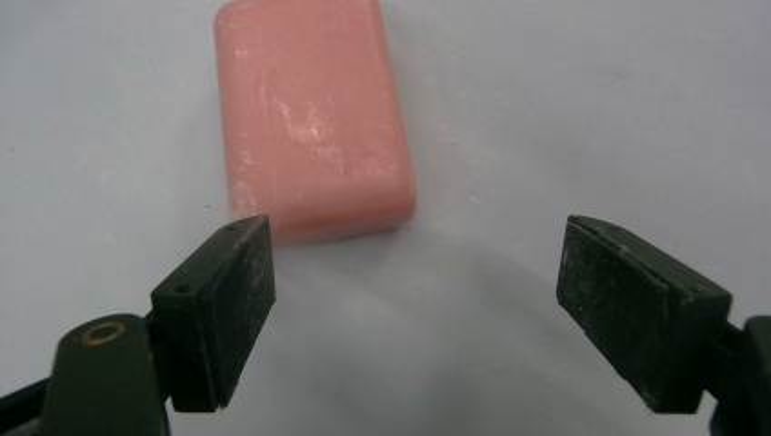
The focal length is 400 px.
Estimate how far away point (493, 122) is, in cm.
13.8
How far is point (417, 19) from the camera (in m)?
0.148
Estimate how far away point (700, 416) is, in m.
0.099
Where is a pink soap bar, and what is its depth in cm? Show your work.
Position in the image: (319, 168)
Edges: (224, 126), (398, 109)
Span in the image = sqrt((398 - 224)^2 + (126 - 109)^2) = 175 px
True span ≈ 5.0 cm
Distance from the camera = focal length * true span / span in the image = 400 * 5.0 / 175 = 11.4 cm
